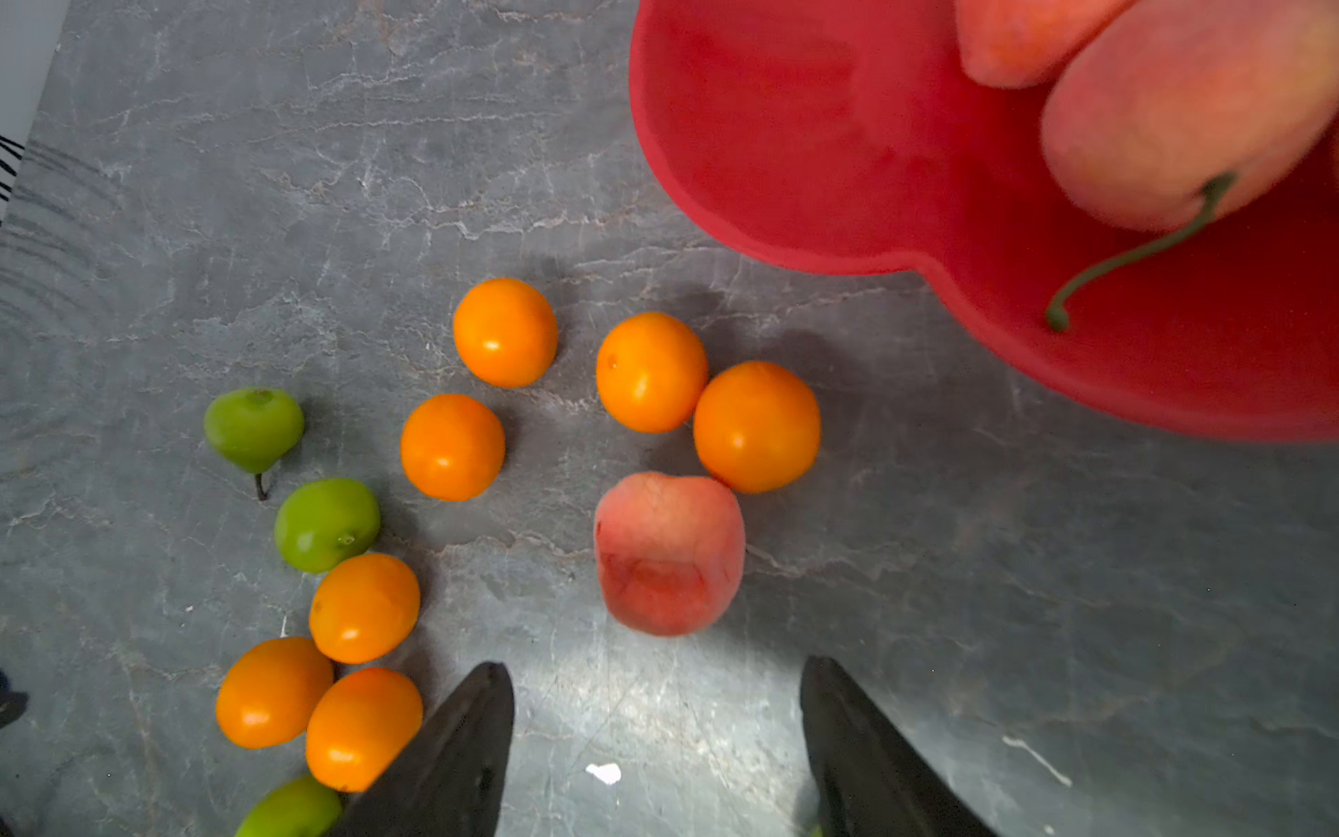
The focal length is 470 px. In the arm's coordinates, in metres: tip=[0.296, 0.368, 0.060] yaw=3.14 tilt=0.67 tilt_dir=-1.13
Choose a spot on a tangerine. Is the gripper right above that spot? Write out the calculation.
Tangerine: at (755, 429)
Where the gripper would land: (711, 619)
Offset right in the picture ~ 0.018 m
Offset up in the picture ~ 0.050 m
Picture right, in the arm's axes = (cos(yaw), sin(yaw)) = (cos(3.14), sin(3.14)) = (-1.000, 0.002)
Picture up, in the arm's axes = (-sin(yaw), cos(yaw)) = (-0.002, -1.000)
Move = offset right * picture right + offset up * picture up = 0.018 * (-1.000, 0.002) + 0.050 * (-0.002, -1.000) = (-0.018, -0.050) m
Goal = tip + move = (0.296, 0.368) + (-0.018, -0.050) = (0.278, 0.318) m
Distance to move = sqrt((-0.018)**2 + (-0.050)**2) = 0.053 m
Lined up (within 0.02 m)? 0.053 >= 0.02, so no
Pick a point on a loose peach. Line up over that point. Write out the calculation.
Loose peach: at (669, 555)
Where the gripper would land: (711, 619)
Offset right in the picture ~ -0.001 m
Offset up in the picture ~ 0.023 m
Picture right, in the arm's axes = (cos(yaw), sin(yaw)) = (cos(3.14), sin(3.14)) = (-1.000, 0.002)
Picture up, in the arm's axes = (-sin(yaw), cos(yaw)) = (-0.002, -1.000)
Move = offset right * picture right + offset up * picture up = -0.001 * (-1.000, 0.002) + 0.023 * (-0.002, -1.000) = (0.001, -0.023) m
Goal = tip + move = (0.296, 0.368) + (0.001, -0.023) = (0.297, 0.345) m
Distance to move = sqrt(0.001**2 + (-0.023)**2) = 0.023 m
Lined up already (within 0.02 m)? 0.023 >= 0.02, so no
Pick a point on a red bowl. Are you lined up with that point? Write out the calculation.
Red bowl: at (833, 146)
Where the gripper would land: (711, 619)
Offset right in the picture ~ 0.040 m
Offset up in the picture ~ 0.125 m
Picture right, in the arm's axes = (cos(yaw), sin(yaw)) = (cos(3.14), sin(3.14)) = (-1.000, 0.002)
Picture up, in the arm's axes = (-sin(yaw), cos(yaw)) = (-0.002, -1.000)
Move = offset right * picture right + offset up * picture up = 0.040 * (-1.000, 0.002) + 0.125 * (-0.002, -1.000) = (-0.040, -0.125) m
Goal = tip + move = (0.296, 0.368) + (-0.040, -0.125) = (0.256, 0.243) m
Distance to move = sqrt((-0.040)**2 + (-0.125)**2) = 0.131 m
Lined up (within 0.02 m)? 0.131 >= 0.02, so no
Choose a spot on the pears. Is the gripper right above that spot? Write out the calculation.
Pears: at (326, 524)
Where the gripper would land: (711, 619)
Offset right in the picture ~ -0.126 m
Offset up in the picture ~ 0.025 m
Picture right, in the arm's axes = (cos(yaw), sin(yaw)) = (cos(3.14), sin(3.14)) = (-1.000, 0.002)
Picture up, in the arm's axes = (-sin(yaw), cos(yaw)) = (-0.002, -1.000)
Move = offset right * picture right + offset up * picture up = -0.126 * (-1.000, 0.002) + 0.025 * (-0.002, -1.000) = (0.126, -0.025) m
Goal = tip + move = (0.296, 0.368) + (0.126, -0.025) = (0.422, 0.343) m
Distance to move = sqrt(0.126**2 + (-0.025)**2) = 0.128 m
Lined up (within 0.02 m)? 0.128 >= 0.02, so no
